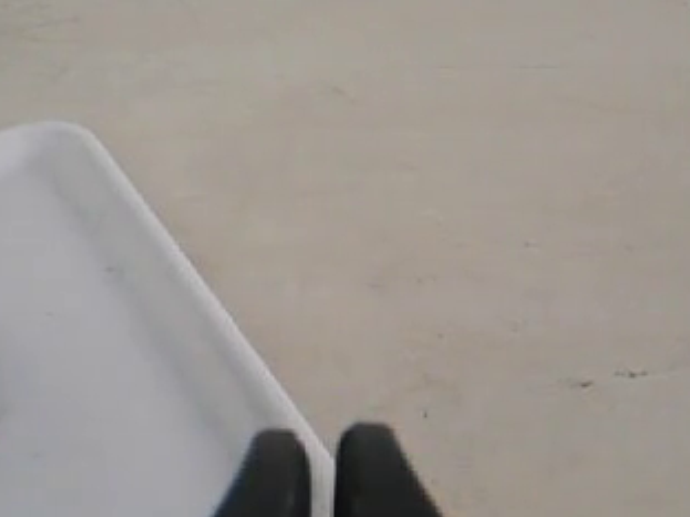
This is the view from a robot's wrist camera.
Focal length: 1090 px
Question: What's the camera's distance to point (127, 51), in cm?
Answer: 52.5

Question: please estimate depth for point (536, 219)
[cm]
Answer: 40.5

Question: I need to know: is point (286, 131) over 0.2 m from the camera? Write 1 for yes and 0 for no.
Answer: 1

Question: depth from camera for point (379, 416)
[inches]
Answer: 13.3

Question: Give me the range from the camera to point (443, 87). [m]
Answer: 0.479

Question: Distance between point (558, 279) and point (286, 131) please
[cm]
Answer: 14.2

